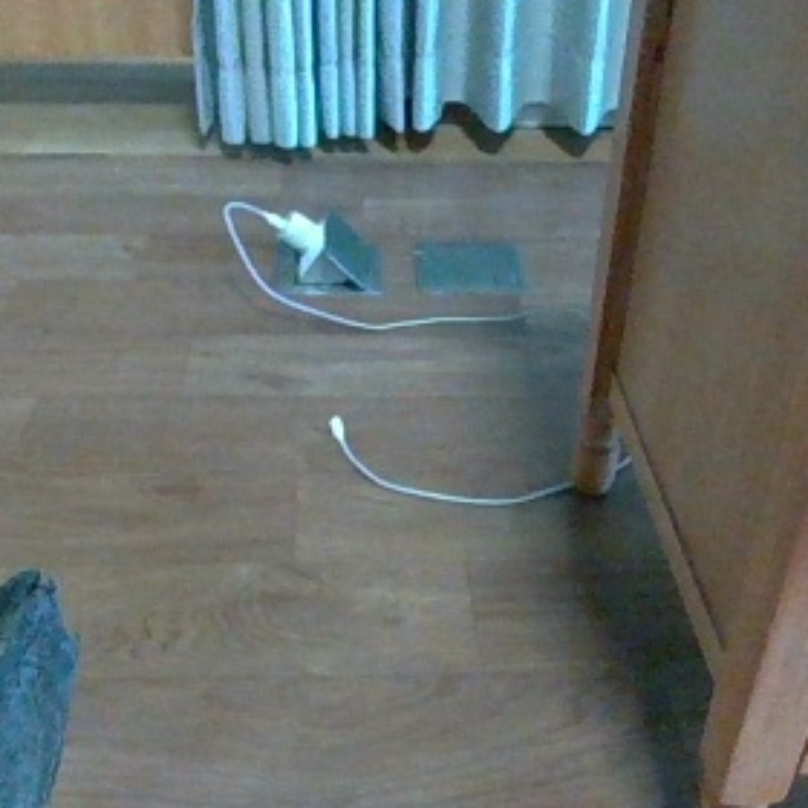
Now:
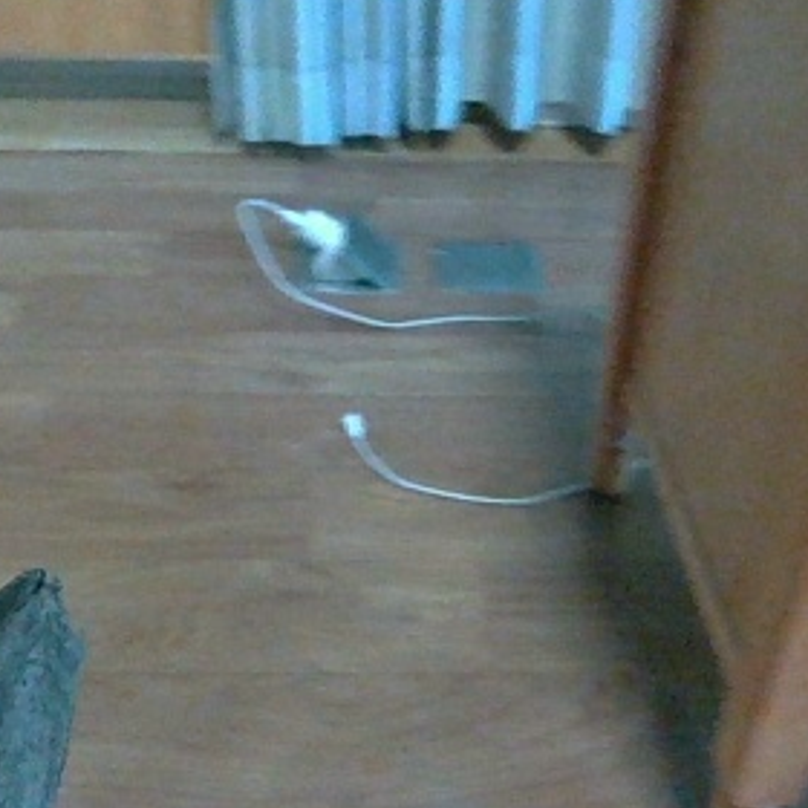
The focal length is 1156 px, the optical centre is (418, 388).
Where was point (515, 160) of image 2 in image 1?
[496, 161]
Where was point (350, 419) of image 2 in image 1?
[334, 421]
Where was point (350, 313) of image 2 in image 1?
[333, 315]
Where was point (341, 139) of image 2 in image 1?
[323, 141]
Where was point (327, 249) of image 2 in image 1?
[310, 251]
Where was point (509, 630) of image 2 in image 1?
[495, 631]
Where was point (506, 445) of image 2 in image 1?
[490, 446]
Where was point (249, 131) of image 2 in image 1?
[231, 133]
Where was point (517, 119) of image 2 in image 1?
[499, 120]
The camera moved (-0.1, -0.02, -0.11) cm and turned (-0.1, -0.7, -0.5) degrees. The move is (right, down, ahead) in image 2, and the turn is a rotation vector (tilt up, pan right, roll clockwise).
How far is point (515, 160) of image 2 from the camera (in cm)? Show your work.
In image 1: (496, 161)
Lens distortion: small
Corrected for the turn = (496, 161) rotated by (0.1, 0.7, 0.5) degrees = (512, 159)
Disparity in x = 512 - 515 = -3 px, too small to triangulate
Depth by eye: about 158.4 cm
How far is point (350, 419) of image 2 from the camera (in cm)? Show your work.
In image 1: (334, 421)
Lens distortion: small
Corrected for the turn = (334, 421) rotated by (0.1, 0.7, 0.5) degrees = (348, 418)
Disparity in x = 348 - 350 = -2 px, too small to triangulate
Depth by eye: about 105.8 cm
